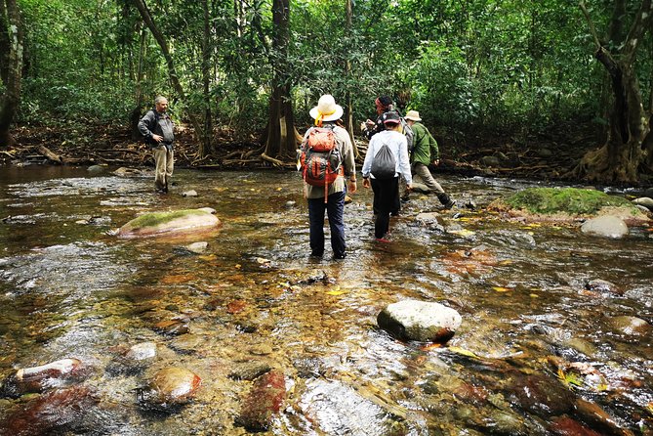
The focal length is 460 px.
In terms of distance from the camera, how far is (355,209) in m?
10.1

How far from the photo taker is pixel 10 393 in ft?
9.95

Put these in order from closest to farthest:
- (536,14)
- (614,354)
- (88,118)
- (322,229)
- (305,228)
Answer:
(614,354)
(322,229)
(305,228)
(536,14)
(88,118)

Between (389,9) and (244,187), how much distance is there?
11295mm

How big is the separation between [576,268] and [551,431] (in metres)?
3.66

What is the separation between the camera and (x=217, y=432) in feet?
8.90

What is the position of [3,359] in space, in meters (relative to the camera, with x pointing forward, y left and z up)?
(3.47, 2.42, -1.05)

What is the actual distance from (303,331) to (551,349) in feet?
6.76

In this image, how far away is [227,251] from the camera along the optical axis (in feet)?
21.7

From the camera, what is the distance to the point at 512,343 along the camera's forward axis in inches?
152

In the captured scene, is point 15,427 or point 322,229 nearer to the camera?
point 15,427

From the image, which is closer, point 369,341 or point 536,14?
point 369,341

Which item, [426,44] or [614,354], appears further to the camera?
[426,44]

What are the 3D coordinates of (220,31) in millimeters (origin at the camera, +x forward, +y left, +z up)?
(14609, 3350, 5854)

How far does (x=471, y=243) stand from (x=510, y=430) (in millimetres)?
4574

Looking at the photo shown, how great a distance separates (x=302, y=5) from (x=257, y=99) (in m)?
5.03

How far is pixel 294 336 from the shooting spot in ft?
13.0

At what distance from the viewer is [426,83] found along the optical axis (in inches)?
634

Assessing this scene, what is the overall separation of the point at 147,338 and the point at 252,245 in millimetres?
3170

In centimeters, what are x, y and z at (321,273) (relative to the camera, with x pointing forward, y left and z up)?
(550, 6, -65)

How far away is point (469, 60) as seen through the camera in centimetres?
1764

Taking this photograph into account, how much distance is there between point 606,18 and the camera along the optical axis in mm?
15461

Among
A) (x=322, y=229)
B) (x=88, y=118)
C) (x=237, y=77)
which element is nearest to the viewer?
(x=322, y=229)
